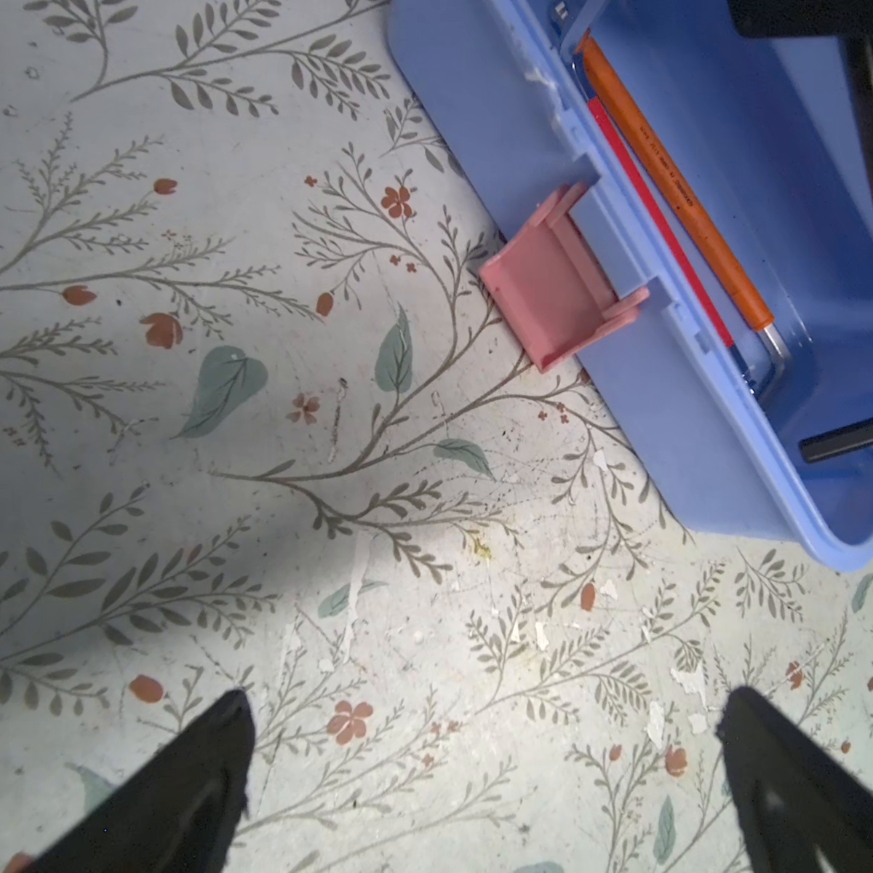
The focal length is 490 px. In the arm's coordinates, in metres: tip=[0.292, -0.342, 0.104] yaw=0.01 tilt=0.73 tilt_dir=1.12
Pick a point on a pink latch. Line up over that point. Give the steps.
Pink latch: pixel (547, 283)
Where the gripper would land: (389, 632)
Offset right in the picture ≈ 0.049 m
Offset up in the picture ≈ 0.118 m
Picture right, in the arm's axes = (cos(yaw), sin(yaw)) = (cos(0.01), sin(0.01)) = (1.000, 0.010)
Picture up, in the arm's axes = (-sin(yaw), cos(yaw)) = (-0.010, 1.000)
Move = offset right × picture right + offset up × picture up = 0.049 × (1.000, 0.010) + 0.118 × (-0.010, 1.000) = (0.048, 0.118) m
Goal = tip + move = (0.292, -0.342) + (0.048, 0.118) = (0.340, -0.224) m
Length of the move = √(0.048² + 0.118²) = 0.127 m
Lined up before the move (within 0.02 m)? 0.127 ≥ 0.02, so no
